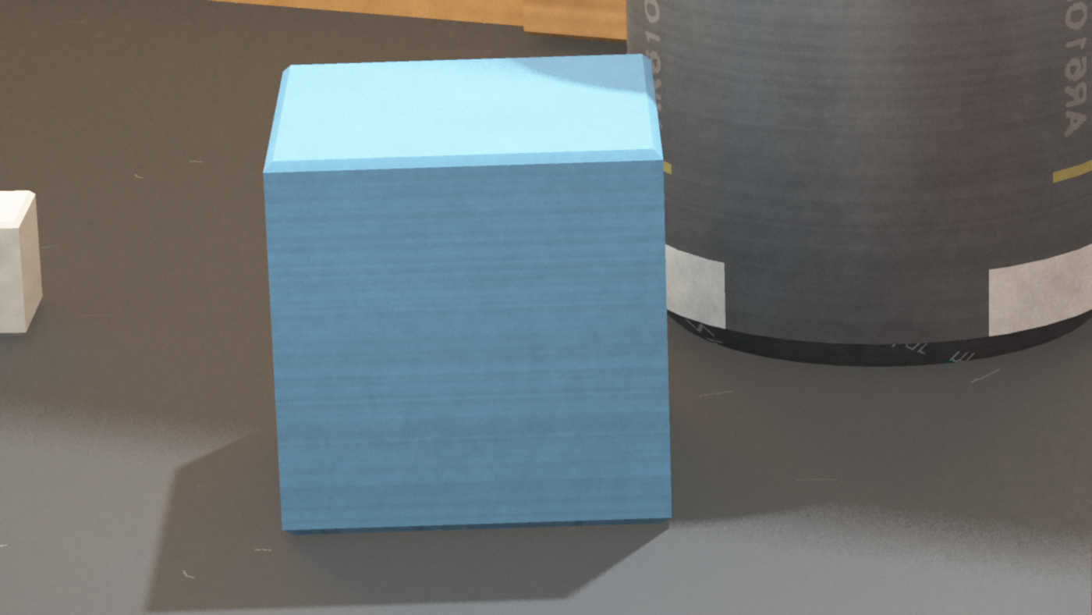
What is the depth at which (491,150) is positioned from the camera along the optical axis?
2.113 ft

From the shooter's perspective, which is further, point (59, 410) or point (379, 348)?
point (59, 410)

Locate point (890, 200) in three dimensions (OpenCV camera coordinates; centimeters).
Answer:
(5.7, -1.8, 71.3)

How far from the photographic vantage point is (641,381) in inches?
25.65

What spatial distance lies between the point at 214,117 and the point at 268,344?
0.154m

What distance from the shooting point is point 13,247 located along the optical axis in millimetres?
753

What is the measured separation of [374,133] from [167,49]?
0.304 metres

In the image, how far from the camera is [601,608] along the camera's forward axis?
628 mm

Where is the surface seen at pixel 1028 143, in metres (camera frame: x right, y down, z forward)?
(0.080, -0.027, 0.716)

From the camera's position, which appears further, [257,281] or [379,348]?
[257,281]

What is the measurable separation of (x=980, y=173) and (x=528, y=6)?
0.806ft

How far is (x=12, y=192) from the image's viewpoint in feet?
2.526

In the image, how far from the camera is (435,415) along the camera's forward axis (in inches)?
25.71

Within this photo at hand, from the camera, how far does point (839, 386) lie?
719mm

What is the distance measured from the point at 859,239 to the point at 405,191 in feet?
0.339

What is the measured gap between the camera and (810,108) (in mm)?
711

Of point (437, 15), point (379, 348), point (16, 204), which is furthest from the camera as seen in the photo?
point (437, 15)
